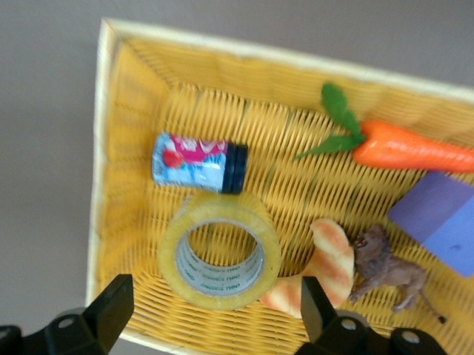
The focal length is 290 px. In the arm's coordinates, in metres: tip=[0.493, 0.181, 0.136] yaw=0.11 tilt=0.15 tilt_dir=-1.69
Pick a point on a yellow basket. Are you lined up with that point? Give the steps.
Yellow basket: at (175, 81)
Spot straight below the gripper: (228, 221)
Offset right in the picture ≈ -0.048 m
Offset up in the picture ≈ 0.119 m
Picture right, in the arm's axes = (cos(yaw), sin(yaw)) = (cos(0.11), sin(0.11)) = (0.994, 0.110)
Picture up, in the arm's axes = (-sin(yaw), cos(yaw)) = (-0.110, 0.994)
Move = offset right · picture right + offset up · picture up = -0.048 · (0.994, 0.110) + 0.119 · (-0.110, 0.994) = (-0.061, 0.113) m
New position = tip + move = (0.493, 0.181) + (-0.061, 0.113) = (0.432, 0.294) m
Length of the move = √((-0.061)² + 0.113²) = 0.128 m
Lined up (within 0.02 m)? 0.128 ≥ 0.02, so no
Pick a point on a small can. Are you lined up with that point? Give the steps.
Small can: at (212, 166)
Spot straight below the gripper: (228, 221)
Offset right in the picture ≈ -0.013 m
Offset up in the picture ≈ 0.049 m
Picture right, in the arm's axes = (cos(yaw), sin(yaw)) = (cos(0.11), sin(0.11)) = (0.994, 0.110)
Picture up, in the arm's axes = (-sin(yaw), cos(yaw)) = (-0.110, 0.994)
Move = offset right · picture right + offset up · picture up = -0.013 · (0.994, 0.110) + 0.049 · (-0.110, 0.994) = (-0.018, 0.047) m
New position = tip + move = (0.493, 0.181) + (-0.018, 0.047) = (0.475, 0.228) m
Length of the move = √((-0.018)² + 0.047²) = 0.050 m
Lined up (within 0.02 m)? 0.050 ≥ 0.02, so no
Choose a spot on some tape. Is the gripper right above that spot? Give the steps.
Tape: at (209, 286)
Spot straight below the gripper: (228, 221)
Offset right in the picture ≈ -0.020 m
Offset up in the picture ≈ -0.073 m
Picture right, in the arm's axes = (cos(yaw), sin(yaw)) = (cos(0.11), sin(0.11)) = (0.994, 0.110)
Picture up, in the arm's axes = (-sin(yaw), cos(yaw)) = (-0.110, 0.994)
Move = offset right · picture right + offset up · picture up = -0.020 · (0.994, 0.110) + (-0.073) · (-0.110, 0.994) = (-0.012, -0.075) m
New position = tip + move = (0.493, 0.181) + (-0.012, -0.075) = (0.481, 0.106) m
Length of the move = √((-0.012)² + (-0.075)²) = 0.076 m
Lined up (within 0.02 m)? 0.076 ≥ 0.02, so no
